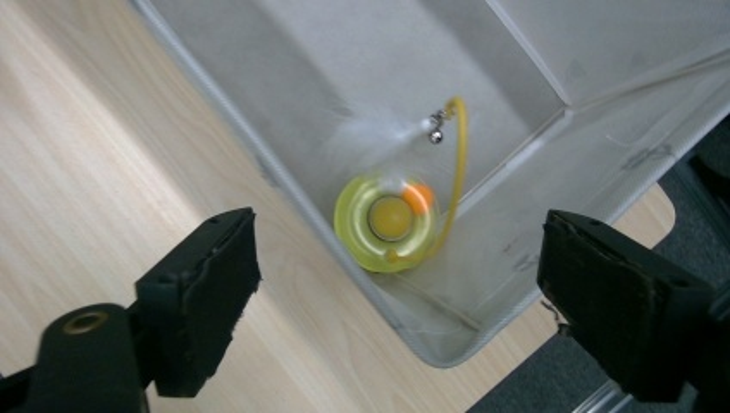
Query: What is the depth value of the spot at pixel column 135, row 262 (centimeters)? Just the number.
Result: 33.9
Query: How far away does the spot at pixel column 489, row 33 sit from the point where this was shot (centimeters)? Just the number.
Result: 37.1
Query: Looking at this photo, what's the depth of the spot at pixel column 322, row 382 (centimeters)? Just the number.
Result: 35.1
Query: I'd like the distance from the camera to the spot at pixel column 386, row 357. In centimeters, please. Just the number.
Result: 35.8
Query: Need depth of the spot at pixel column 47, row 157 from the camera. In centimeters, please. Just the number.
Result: 33.5
